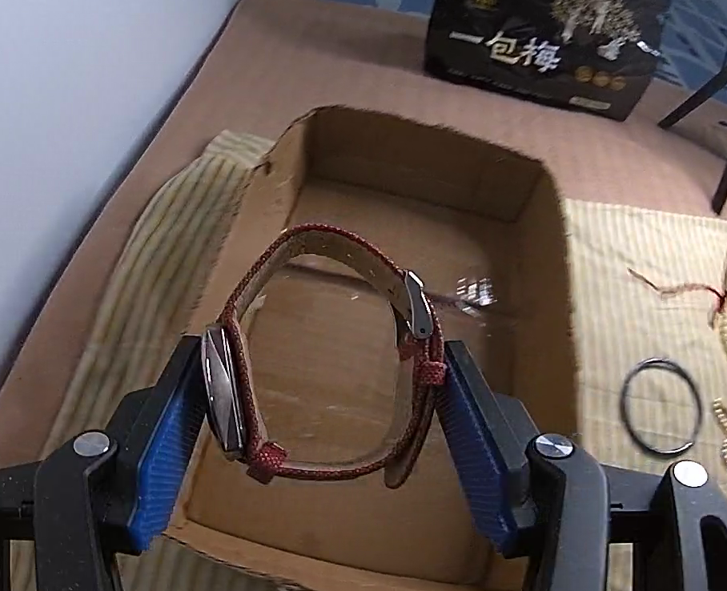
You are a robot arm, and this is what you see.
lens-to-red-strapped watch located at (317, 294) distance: 28.7 cm.
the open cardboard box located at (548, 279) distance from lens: 26.7 cm.
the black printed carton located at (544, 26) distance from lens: 38.8 cm.
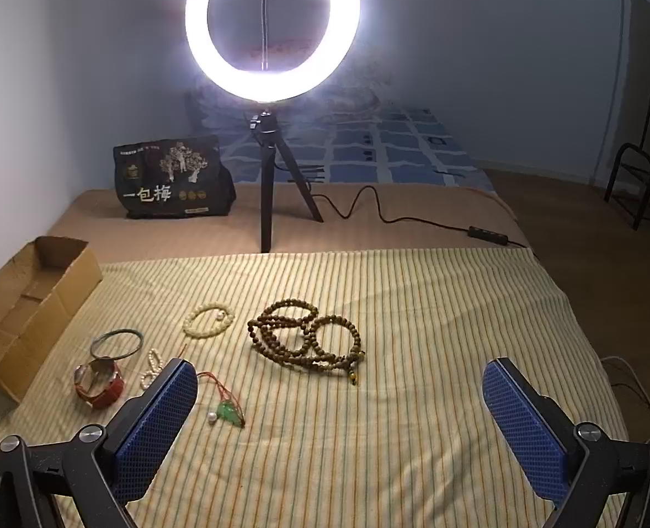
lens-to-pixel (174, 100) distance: 104.7 cm.
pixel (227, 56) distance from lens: 39.5 cm.
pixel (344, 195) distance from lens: 63.3 cm.
